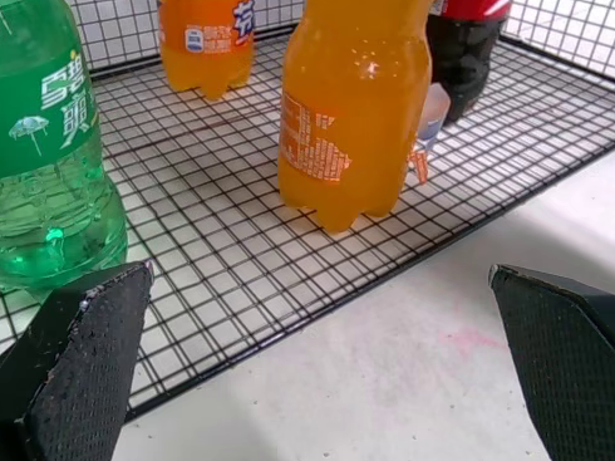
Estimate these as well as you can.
> How far from the camera would you say the spot at (392,109) is? I need it in cm. Reply in plain English.
The picture puts the spot at (392,109) at a depth of 20.2 cm.
> Where along the depth axis is the spot at (303,295), counting from the camera? I need it in cm. Reply in plain English.
From the viewpoint of this photo, the spot at (303,295) is 21.2 cm away.
> Calculate the distance from the spot at (418,373) to the spot at (303,295). I need it in cm. Reply in plain English.
As the crow flies, the spot at (418,373) to the spot at (303,295) is 5.7 cm.
> distance camera the spot at (72,298)
I need it in cm. Reply in plain English.
Relative to the camera, the spot at (72,298) sits at a depth of 7.3 cm.
> Which is farther out, the spot at (257,386) or the spot at (270,300)? Reply in plain English.
Seen from the camera, of the spot at (257,386) and the spot at (270,300) the further one is the spot at (270,300).
> What's the z-distance of the spot at (226,84) from the camera? I need it in cm. Reply in plain English.
The spot at (226,84) lies at roughly 34.0 cm from the camera.
> Quick one: depth of the spot at (418,373)? I need it in cm. Reply in plain English.
Seen from the camera, the spot at (418,373) lies at a depth of 18.2 cm.
